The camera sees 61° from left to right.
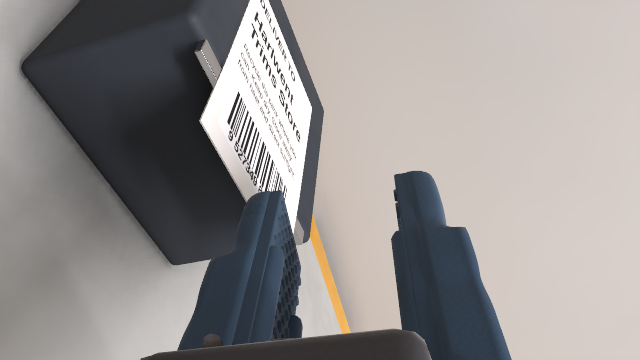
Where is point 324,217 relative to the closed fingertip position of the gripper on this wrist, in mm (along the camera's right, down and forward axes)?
(-3, 26, 394)

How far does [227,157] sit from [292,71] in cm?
10.7

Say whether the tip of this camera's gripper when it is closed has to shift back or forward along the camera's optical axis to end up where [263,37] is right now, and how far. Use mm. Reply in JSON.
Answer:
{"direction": "forward", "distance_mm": 86}

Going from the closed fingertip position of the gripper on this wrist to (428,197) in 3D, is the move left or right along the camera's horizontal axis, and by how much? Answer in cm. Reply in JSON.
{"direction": "right", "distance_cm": 1.9}

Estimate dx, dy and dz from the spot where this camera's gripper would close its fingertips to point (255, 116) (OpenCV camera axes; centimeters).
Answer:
(-3.3, -3.7, 5.7)

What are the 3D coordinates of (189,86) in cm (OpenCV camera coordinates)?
(-4.8, -3.4, 20.0)

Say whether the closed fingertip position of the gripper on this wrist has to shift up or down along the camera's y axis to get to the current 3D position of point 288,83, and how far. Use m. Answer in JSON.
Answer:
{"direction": "up", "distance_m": 0.060}

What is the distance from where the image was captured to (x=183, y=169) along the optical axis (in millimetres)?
228

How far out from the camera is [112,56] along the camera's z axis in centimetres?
19.4

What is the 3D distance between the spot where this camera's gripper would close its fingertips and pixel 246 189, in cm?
5.0

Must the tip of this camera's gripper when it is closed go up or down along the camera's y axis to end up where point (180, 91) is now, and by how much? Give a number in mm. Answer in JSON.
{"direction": "up", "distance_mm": 45}

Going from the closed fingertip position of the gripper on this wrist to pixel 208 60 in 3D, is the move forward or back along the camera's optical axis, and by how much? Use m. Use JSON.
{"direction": "forward", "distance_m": 0.027}

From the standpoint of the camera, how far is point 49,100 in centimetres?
20.9

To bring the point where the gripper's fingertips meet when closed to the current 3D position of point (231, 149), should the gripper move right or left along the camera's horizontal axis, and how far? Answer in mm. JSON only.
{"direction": "left", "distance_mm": 38}

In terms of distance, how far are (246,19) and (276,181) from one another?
0.069 meters

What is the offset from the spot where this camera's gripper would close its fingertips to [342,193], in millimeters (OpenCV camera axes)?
(15, 1, 379)

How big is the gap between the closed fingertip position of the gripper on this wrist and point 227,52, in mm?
85

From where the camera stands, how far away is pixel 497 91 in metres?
0.472

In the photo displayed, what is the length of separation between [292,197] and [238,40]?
7.0cm

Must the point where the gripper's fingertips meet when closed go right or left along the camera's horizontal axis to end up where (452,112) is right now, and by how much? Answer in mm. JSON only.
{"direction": "right", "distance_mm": 111}
